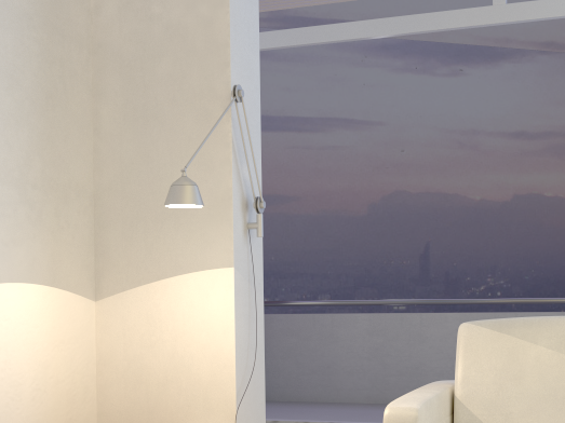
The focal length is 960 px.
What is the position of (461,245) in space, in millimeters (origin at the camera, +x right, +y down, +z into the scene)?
(2226, 424, 11863)

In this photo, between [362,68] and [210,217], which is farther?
[362,68]

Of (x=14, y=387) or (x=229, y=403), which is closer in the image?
(x=14, y=387)

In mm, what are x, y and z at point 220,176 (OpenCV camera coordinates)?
(-274, -155, 4293)

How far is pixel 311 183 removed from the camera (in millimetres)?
11263

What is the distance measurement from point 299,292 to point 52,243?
7.07 m

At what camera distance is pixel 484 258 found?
471 inches

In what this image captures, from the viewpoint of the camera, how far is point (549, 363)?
3770 mm

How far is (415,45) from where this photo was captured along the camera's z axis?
1186 centimetres

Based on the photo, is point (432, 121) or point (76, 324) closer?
point (76, 324)

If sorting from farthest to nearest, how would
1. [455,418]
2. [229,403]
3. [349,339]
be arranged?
[349,339]
[229,403]
[455,418]

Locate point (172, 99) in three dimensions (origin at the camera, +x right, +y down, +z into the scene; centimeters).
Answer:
(-50, -51, 440)

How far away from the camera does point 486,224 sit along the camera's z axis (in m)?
12.0

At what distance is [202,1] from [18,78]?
903mm

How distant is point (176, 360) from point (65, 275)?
0.62 metres

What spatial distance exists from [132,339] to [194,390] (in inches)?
15.3

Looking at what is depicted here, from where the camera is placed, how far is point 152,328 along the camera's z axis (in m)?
4.36

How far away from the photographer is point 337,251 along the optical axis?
37.1 feet

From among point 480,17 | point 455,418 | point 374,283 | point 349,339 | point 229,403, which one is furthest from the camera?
point 374,283

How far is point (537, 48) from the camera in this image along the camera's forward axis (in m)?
13.0

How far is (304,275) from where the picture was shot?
11.1 m

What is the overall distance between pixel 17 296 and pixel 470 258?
8672 mm

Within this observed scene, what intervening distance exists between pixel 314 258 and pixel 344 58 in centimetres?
241
